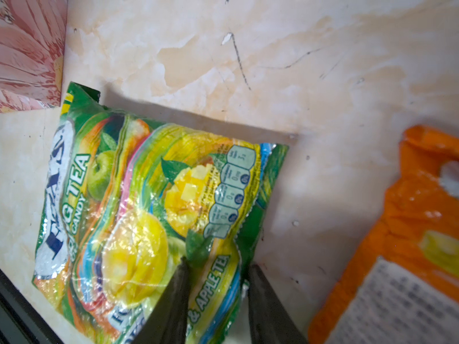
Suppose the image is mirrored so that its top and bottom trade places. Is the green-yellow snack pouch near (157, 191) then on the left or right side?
left
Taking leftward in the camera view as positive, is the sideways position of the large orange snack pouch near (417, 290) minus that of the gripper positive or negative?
negative
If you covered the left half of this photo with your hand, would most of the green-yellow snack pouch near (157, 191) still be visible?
no
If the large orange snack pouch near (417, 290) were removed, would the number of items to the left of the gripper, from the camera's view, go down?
no
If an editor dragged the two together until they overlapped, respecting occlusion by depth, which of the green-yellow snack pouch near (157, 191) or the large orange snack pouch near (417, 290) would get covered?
the green-yellow snack pouch
